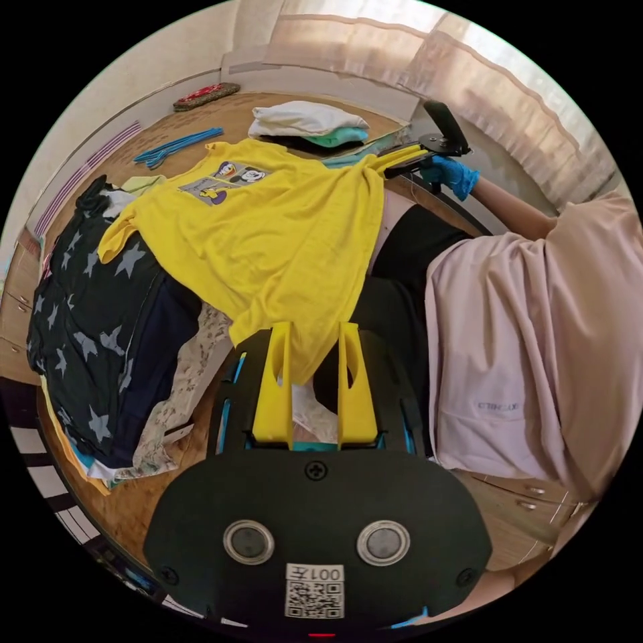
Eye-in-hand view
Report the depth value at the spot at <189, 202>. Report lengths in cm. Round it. 31
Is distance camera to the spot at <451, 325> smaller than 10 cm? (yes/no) no
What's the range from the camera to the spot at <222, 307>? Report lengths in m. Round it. 0.26
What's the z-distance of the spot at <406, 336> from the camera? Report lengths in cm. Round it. 22
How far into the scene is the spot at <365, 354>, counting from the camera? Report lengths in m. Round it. 0.09
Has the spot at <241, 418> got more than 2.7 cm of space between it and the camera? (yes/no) yes
